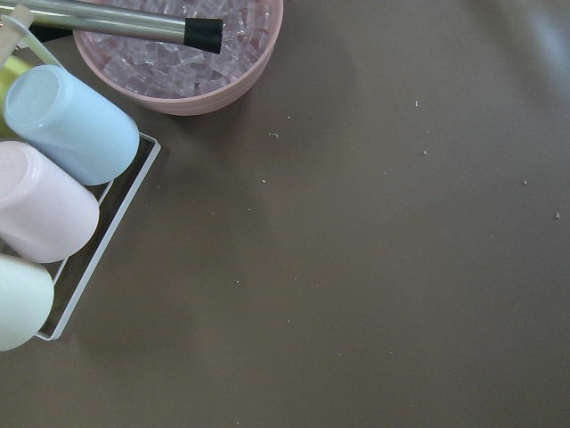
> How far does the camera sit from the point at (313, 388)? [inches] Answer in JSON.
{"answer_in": 15.9}
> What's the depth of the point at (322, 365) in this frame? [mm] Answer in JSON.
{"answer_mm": 410}
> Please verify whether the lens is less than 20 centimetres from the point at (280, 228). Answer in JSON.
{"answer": false}
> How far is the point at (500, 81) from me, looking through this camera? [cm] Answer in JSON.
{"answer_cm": 47.9}
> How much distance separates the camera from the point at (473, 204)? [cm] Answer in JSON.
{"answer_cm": 44.7}
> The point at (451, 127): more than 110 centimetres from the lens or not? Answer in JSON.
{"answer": false}
